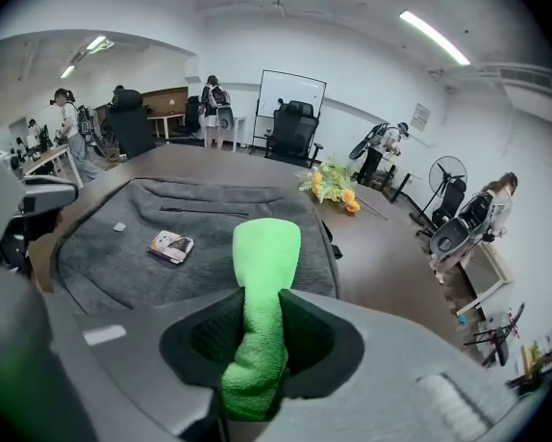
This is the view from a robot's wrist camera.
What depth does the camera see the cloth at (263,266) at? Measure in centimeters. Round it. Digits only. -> 10
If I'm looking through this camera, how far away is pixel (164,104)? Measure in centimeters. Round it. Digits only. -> 251
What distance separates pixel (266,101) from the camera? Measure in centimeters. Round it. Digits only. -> 226
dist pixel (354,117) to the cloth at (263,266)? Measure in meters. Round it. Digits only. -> 3.62
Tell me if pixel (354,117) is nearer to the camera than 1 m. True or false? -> False
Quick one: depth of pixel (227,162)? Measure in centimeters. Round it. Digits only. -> 54
